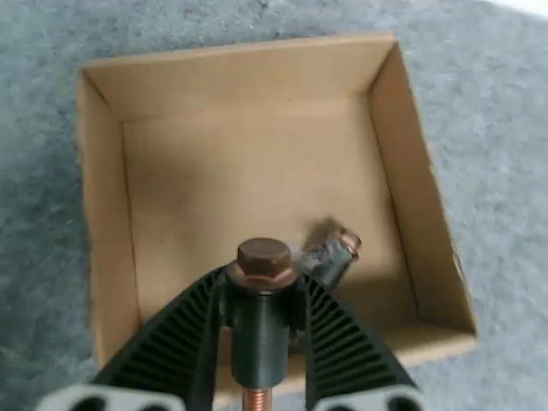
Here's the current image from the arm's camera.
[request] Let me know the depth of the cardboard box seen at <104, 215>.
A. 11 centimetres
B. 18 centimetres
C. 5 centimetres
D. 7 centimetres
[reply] B.
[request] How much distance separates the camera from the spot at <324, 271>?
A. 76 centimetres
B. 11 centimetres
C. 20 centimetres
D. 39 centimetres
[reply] C.
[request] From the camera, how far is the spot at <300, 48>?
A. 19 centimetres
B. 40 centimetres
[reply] A.
